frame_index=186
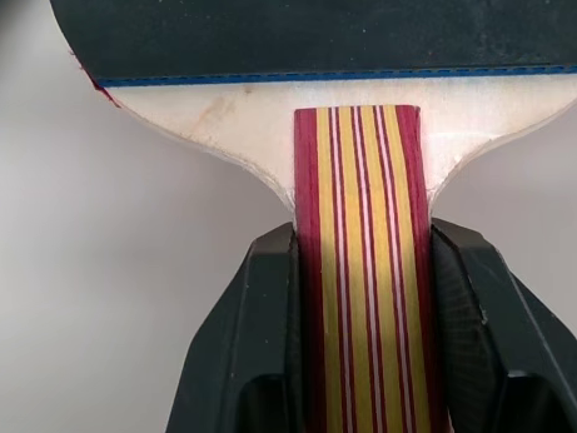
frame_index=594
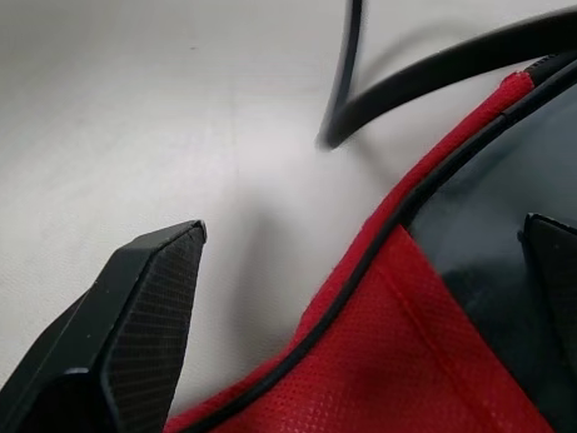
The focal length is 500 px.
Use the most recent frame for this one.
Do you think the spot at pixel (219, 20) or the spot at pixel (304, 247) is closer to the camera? the spot at pixel (304, 247)
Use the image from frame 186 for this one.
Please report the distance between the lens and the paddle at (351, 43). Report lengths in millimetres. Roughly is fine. roughly 103 millimetres
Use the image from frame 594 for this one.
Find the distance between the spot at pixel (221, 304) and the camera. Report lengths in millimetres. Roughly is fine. roughly 117 millimetres
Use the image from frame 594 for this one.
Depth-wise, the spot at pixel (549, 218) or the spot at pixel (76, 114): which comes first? the spot at pixel (549, 218)
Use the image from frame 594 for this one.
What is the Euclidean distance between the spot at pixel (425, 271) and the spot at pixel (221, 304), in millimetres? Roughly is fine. roughly 48 millimetres
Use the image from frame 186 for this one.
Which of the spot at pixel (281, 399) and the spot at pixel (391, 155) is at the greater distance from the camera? the spot at pixel (391, 155)
